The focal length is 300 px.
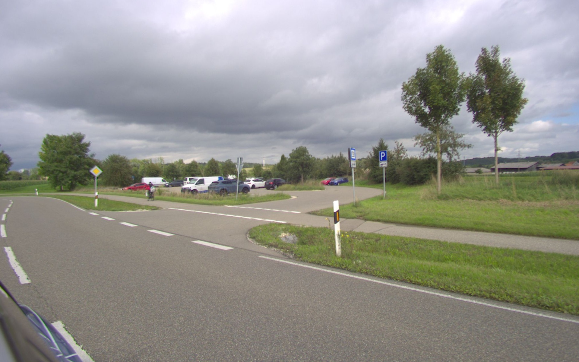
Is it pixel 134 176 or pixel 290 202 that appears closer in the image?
pixel 290 202

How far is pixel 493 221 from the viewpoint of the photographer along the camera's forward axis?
1013 cm

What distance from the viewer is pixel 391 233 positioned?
9.16 meters

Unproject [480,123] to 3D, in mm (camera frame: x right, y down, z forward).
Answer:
(11342, -3174, 17434)

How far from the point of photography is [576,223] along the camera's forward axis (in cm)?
899

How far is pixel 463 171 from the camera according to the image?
2272 centimetres

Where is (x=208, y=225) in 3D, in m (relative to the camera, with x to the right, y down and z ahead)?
(-2.88, 1.68, 11.34)

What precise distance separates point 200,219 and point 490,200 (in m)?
12.6

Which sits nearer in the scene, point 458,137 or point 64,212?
point 64,212

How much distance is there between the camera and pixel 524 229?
351 inches

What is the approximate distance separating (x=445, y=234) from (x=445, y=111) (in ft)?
25.9

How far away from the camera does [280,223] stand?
1160 cm

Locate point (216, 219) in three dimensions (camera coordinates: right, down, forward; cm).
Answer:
(-294, 167, 1302)

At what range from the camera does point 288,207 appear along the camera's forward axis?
17.3 m

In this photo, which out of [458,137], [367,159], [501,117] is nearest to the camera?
[501,117]

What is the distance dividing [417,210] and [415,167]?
16.7 meters

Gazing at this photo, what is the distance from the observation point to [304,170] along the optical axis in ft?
126

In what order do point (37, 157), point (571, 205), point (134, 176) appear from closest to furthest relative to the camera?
point (571, 205)
point (37, 157)
point (134, 176)

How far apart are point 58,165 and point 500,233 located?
233 ft

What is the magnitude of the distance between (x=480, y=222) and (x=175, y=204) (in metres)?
20.6

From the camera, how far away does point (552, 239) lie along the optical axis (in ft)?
26.2

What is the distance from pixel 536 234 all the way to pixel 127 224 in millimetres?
14068

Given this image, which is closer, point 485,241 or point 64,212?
point 485,241
